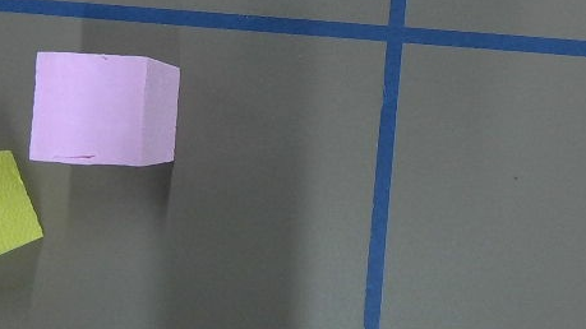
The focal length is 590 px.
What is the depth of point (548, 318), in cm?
36.2
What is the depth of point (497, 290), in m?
0.364
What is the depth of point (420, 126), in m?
0.372
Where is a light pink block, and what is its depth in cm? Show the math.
Location: (105, 110)
Opposite edges: (33, 106), (176, 114)
Apparent span = √((176 − 33)² + (114 − 106)²) = 143 px
Physical span ≈ 8.1 cm
Distance from the camera = focal length × physical span / apparent span = 590 × 8.1 / 143 = 33.4 cm
